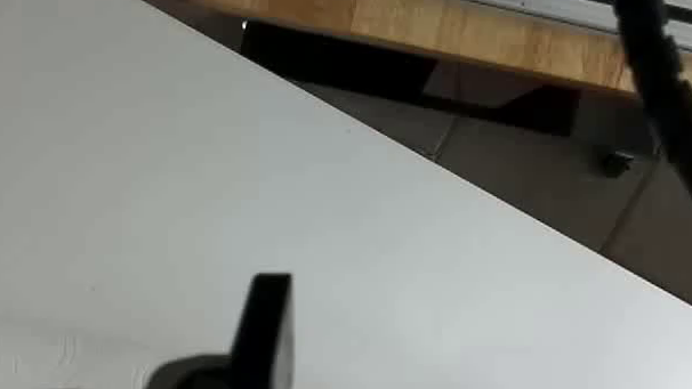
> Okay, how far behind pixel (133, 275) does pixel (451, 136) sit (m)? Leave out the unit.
0.73
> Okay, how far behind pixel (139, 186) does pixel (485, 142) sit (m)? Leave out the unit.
0.73
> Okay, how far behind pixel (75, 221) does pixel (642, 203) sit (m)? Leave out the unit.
0.72
